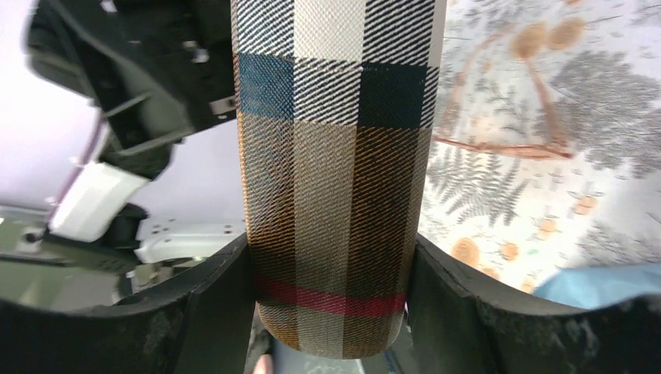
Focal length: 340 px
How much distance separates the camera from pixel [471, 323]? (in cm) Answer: It's roughly 6.7 cm from the lens.
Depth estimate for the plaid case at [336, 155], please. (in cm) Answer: 9.7 cm.
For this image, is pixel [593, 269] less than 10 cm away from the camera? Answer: No.
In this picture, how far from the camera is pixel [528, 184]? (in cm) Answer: About 31.8 cm from the camera.
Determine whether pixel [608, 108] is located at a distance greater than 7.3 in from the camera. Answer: Yes.
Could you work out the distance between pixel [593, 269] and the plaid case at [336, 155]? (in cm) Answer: I get 25.5 cm.
